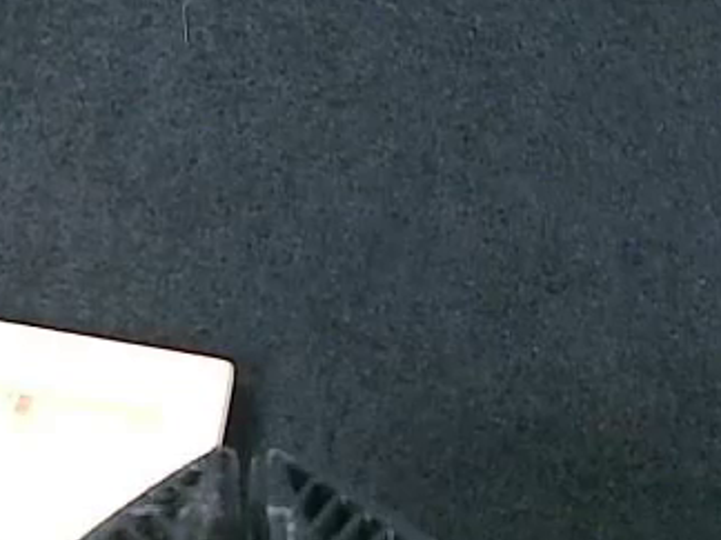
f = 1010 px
### How far is the spot at pixel column 719, row 172 from where the picture was taken?
Looks like 18.9 centimetres.

### Along the viewing direction, how far away is the spot at pixel column 682, row 283?
Looks like 18.2 centimetres.

### Give the depth of the spot at pixel column 136, row 158 relative to the camera.
Looks like 18.2 centimetres.

### please estimate depth for the spot at pixel column 328, row 441
16.8 centimetres, roughly.

### What is the distance between the camera and the spot at pixel column 573, row 336?
17.7 centimetres.

### Give an estimate of the distance between the spot at pixel column 644, row 512 and the spot at pixel column 719, row 172.
That's roughly 6.4 centimetres.

### Estimate the camera's range to the spot at pixel column 644, row 512.
The camera is 16.8 centimetres from the spot at pixel column 644, row 512.

